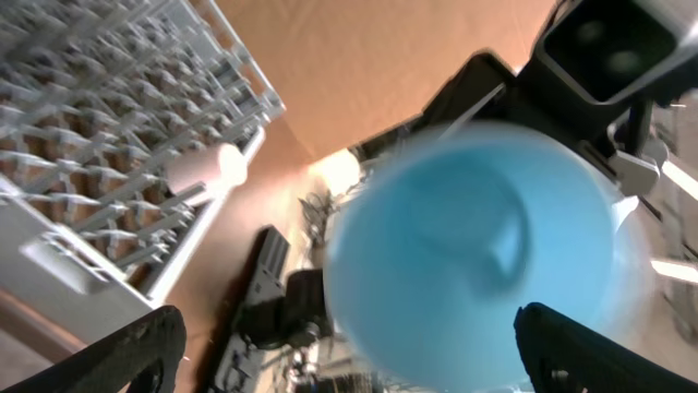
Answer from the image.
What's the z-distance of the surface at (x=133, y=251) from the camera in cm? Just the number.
41.3
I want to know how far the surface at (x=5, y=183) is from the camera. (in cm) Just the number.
24.7
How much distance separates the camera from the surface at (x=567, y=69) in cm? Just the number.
16.1
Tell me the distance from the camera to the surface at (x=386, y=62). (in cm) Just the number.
81.1
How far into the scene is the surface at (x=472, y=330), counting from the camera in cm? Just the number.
13.0
